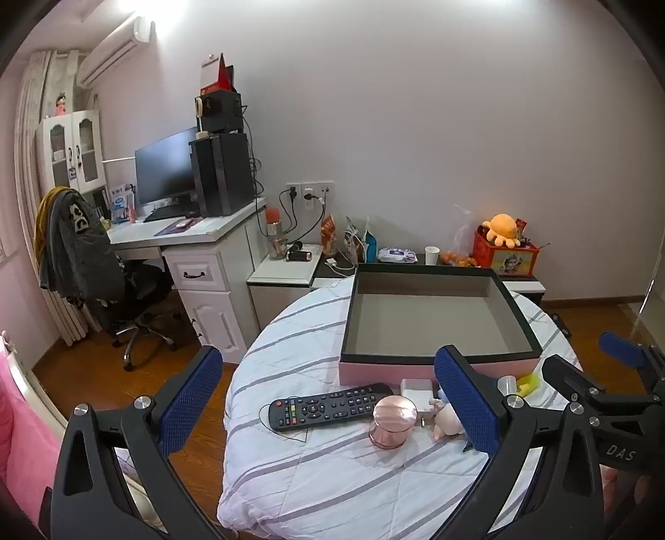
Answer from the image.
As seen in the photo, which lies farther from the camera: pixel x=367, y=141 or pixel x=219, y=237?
pixel x=367, y=141
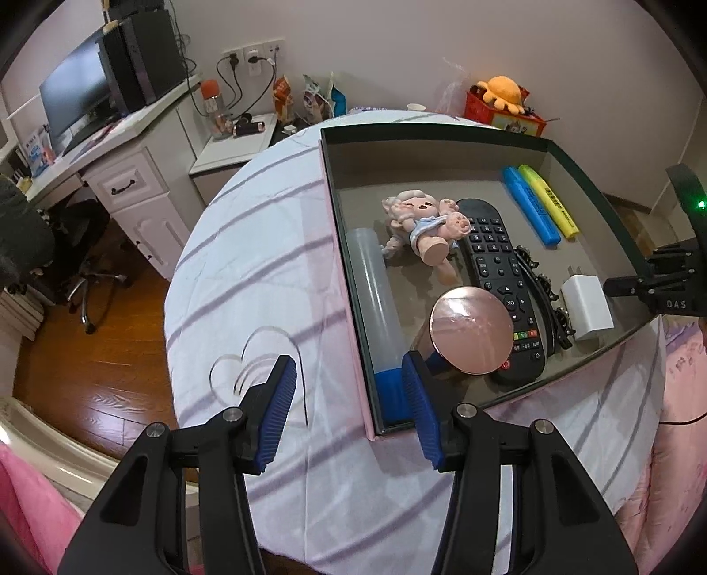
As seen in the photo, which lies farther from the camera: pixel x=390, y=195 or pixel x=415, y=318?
pixel x=390, y=195
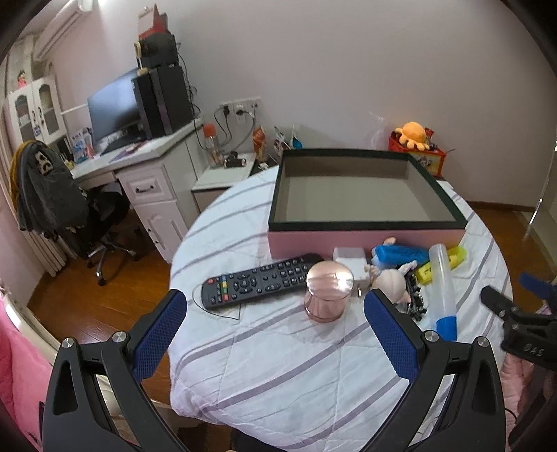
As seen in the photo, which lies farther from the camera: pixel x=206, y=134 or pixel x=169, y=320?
pixel x=206, y=134
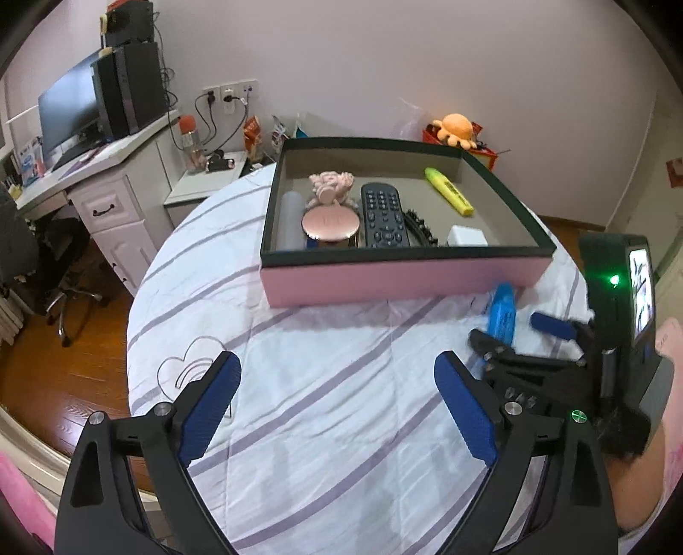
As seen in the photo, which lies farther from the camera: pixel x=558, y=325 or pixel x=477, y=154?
pixel x=477, y=154
